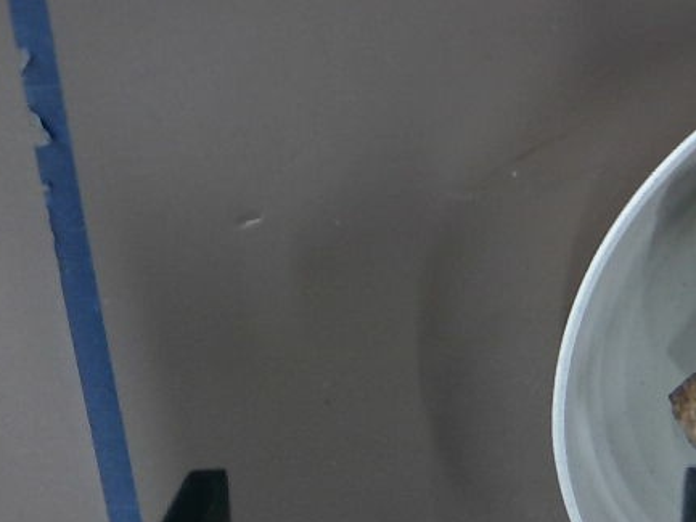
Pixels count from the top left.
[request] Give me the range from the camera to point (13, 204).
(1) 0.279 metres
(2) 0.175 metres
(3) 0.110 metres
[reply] (2)
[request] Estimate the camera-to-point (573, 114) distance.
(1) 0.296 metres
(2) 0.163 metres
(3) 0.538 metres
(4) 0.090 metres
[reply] (2)
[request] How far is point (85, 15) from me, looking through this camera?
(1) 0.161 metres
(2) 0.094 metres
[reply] (1)
